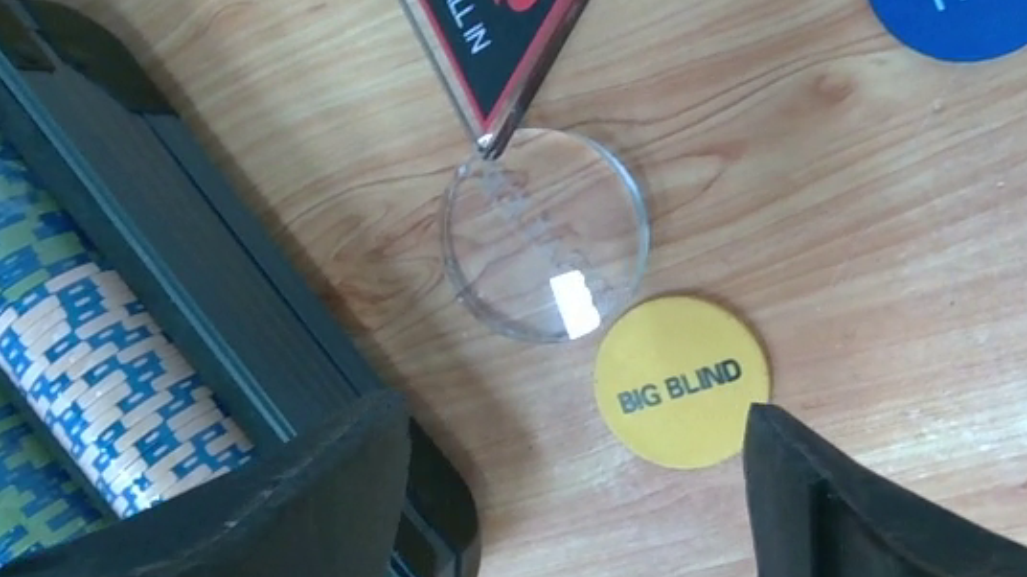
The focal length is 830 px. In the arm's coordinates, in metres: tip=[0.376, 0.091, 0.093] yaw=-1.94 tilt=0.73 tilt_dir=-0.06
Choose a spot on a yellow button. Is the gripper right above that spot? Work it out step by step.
Yellow button: pixel (683, 374)
Spot straight below the gripper: (659, 330)
Gap right in the picture ≈ 0.007 m
Gap up in the picture ≈ -0.011 m
Picture right, in the arm's axes = (cos(yaw), sin(yaw)) = (cos(-1.94), sin(-1.94)) = (-0.361, -0.933)
Picture up, in the arm's axes = (-sin(yaw), cos(yaw)) = (0.933, -0.361)
Move = gap right · picture right + gap up · picture up = 0.007 · (-0.361, -0.933) + (-0.011) · (0.933, -0.361) = (-0.013, -0.003) m
New position = tip + move = (0.376, 0.091) + (-0.013, -0.003) = (0.363, 0.088) m
Distance to move = √((-0.013)² + (-0.003)²) = 0.013 m
Lined up (within 0.02 m)? 0.013 < 0.02, so yes
